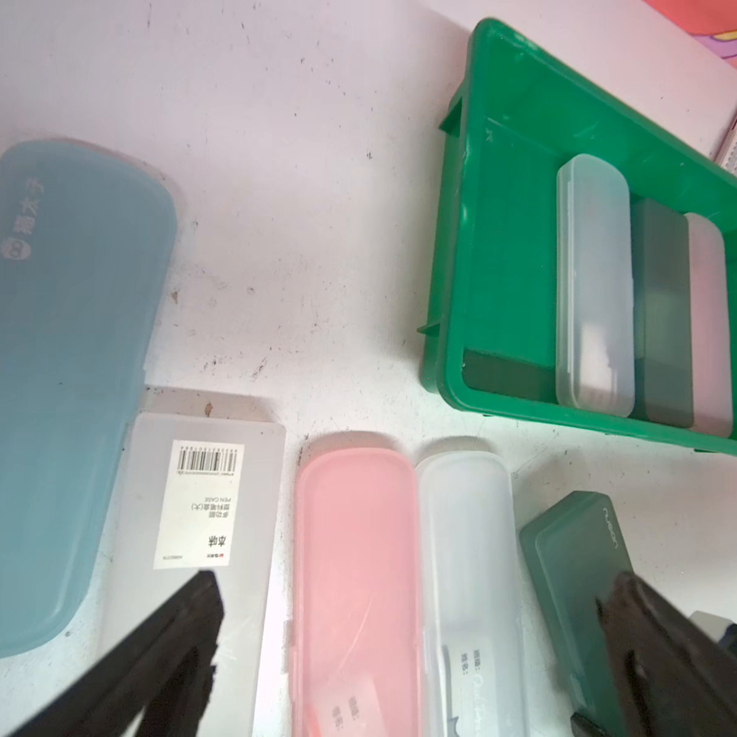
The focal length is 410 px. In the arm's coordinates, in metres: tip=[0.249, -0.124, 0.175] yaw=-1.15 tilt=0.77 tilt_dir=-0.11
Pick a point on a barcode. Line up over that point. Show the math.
Barcode: pixel (209, 460)
Where the gripper would land: (285, 501)
Error right in the image ≈ -0.043 m
Error up in the image ≈ 0.024 m
Image right, in the arm's axes = (cos(yaw), sin(yaw)) = (cos(-1.15), sin(-1.15)) = (0.408, -0.913)
Image up, in the arm's axes = (-sin(yaw), cos(yaw)) = (0.913, 0.408)
Move = error right × image right + error up × image up = -0.043 × (0.408, -0.913) + 0.024 × (0.913, 0.408) = (0.004, 0.049) m
Target = tip + move = (0.249, -0.124) + (0.004, 0.049) = (0.253, -0.075) m
Length of the move = √(0.004² + 0.049²) = 0.049 m
Lined up before the move (within 0.02 m)? 0.049 ≥ 0.02, so no
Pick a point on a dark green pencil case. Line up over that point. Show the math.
Dark green pencil case: pixel (572, 573)
Where the gripper would land: (285, 501)
Error right in the image ≈ 0.190 m
Error up in the image ≈ -0.052 m
Image right, in the arm's axes = (cos(yaw), sin(yaw)) = (cos(-1.15), sin(-1.15)) = (0.408, -0.913)
Image up, in the arm's axes = (-sin(yaw), cos(yaw)) = (0.913, 0.408)
Move = error right × image right + error up × image up = 0.190 × (0.408, -0.913) + (-0.052) × (0.913, 0.408) = (0.030, -0.195) m
Target = tip + move = (0.249, -0.124) + (0.030, -0.195) = (0.279, -0.319) m
Length of the move = √(0.030² + (-0.195)²) = 0.197 m
Lined up before the move (within 0.02 m)? 0.197 ≥ 0.02, so no
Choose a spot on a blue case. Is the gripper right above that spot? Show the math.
Blue case: pixel (11, 395)
Where the gripper would land: (285, 501)
Error right in the image ≈ -0.124 m
Error up in the image ≈ 0.051 m
Image right, in the arm's axes = (cos(yaw), sin(yaw)) = (cos(-1.15), sin(-1.15)) = (0.408, -0.913)
Image up, in the arm's axes = (-sin(yaw), cos(yaw)) = (0.913, 0.408)
Move = error right × image right + error up × image up = -0.124 × (0.408, -0.913) + 0.051 × (0.913, 0.408) = (-0.004, 0.134) m
Target = tip + move = (0.249, -0.124) + (-0.004, 0.134) = (0.245, 0.010) m
Length of the move = √((-0.004)² + 0.134²) = 0.134 m
Lined up (within 0.02 m)? 0.134 ≥ 0.02, so no
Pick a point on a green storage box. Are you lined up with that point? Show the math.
Green storage box: pixel (508, 191)
Where the gripper would land: (285, 501)
Error right in the image ≈ 0.165 m
Error up in the image ≈ 0.222 m
Image right, in the arm's axes = (cos(yaw), sin(yaw)) = (cos(-1.15), sin(-1.15)) = (0.408, -0.913)
Image up, in the arm's axes = (-sin(yaw), cos(yaw)) = (0.913, 0.408)
Move = error right × image right + error up × image up = 0.165 × (0.408, -0.913) + 0.222 × (0.913, 0.408) = (0.270, -0.060) m
Target = tip + move = (0.249, -0.124) + (0.270, -0.060) = (0.519, -0.184) m
Length of the move = √(0.270² + (-0.060)²) = 0.277 m
Lined up (within 0.02 m)? 0.277 ≥ 0.02, so no
